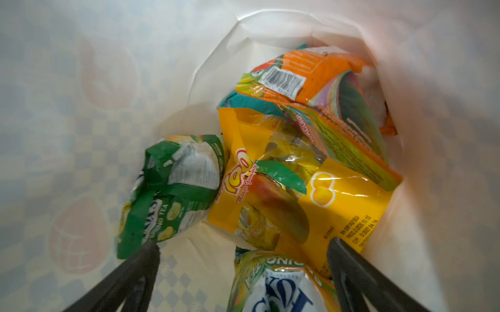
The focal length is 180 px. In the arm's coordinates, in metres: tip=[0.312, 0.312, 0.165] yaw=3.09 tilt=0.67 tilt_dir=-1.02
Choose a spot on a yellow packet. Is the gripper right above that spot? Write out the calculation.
Yellow packet: pixel (287, 218)
Spot straight below the gripper: (278, 204)
Offset right in the picture ≈ 0.008 m
Offset up in the picture ≈ -0.014 m
Picture right, in the arm's axes = (cos(yaw), sin(yaw)) = (cos(3.09), sin(3.09)) = (-0.999, 0.052)
Picture up, in the arm's axes = (-sin(yaw), cos(yaw)) = (-0.052, -0.999)
Move = offset right × picture right + offset up × picture up = 0.008 × (-0.999, 0.052) + (-0.014) × (-0.052, -0.999) = (-0.007, 0.014) m
Target = tip + move = (0.312, 0.312) + (-0.007, 0.014) = (0.305, 0.326) m
Length of the move = √((-0.007)² + 0.014²) = 0.016 m
Lined up (within 0.02 m)? 0.016 < 0.02, so yes
